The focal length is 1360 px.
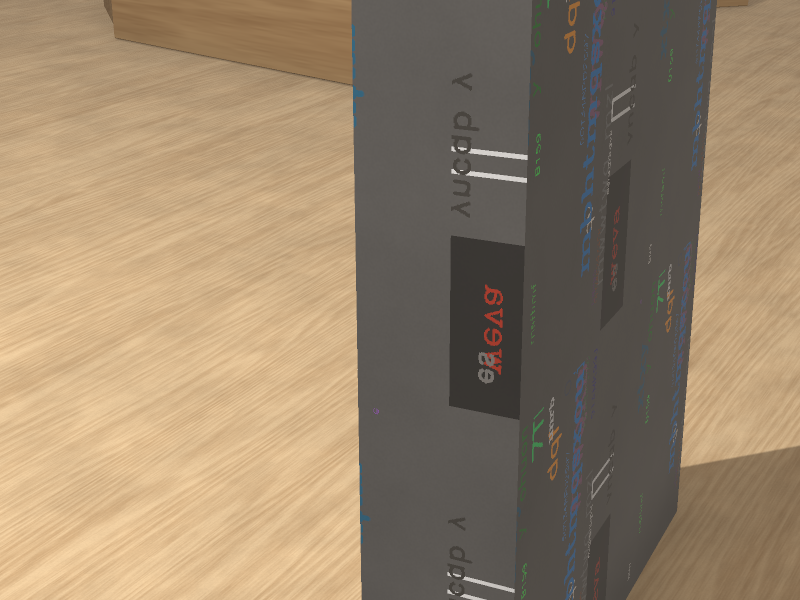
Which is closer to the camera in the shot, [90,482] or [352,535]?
[352,535]

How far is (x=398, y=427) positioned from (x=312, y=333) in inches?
16.19

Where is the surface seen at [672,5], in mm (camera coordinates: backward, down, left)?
(-476, -103, -96)

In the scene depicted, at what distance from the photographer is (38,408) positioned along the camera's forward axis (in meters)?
0.724

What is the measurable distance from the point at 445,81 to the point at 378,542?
0.496ft

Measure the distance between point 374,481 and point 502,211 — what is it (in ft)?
0.334

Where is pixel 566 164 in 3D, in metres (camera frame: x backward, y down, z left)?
(-0.396, -0.040, -0.049)

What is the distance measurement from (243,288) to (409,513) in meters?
0.489

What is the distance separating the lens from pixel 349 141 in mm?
1253

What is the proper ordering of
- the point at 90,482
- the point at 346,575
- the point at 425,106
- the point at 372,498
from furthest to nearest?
1. the point at 90,482
2. the point at 346,575
3. the point at 372,498
4. the point at 425,106

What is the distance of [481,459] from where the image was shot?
1.324ft

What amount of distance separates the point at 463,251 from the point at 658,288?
161 millimetres

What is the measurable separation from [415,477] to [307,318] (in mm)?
433

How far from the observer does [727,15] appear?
190.1 cm

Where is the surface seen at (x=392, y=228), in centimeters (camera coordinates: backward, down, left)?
(-39.1, -2.1, 0.2)

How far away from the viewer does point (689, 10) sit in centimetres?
49.9

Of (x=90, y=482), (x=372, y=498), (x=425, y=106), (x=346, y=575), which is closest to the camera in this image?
(x=425, y=106)

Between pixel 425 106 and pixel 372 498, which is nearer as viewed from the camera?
pixel 425 106

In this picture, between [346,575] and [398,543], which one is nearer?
[398,543]

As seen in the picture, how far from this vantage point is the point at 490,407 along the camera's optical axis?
0.396m

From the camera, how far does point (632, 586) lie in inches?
22.03

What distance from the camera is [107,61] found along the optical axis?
1.612m

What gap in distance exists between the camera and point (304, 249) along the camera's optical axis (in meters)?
0.966
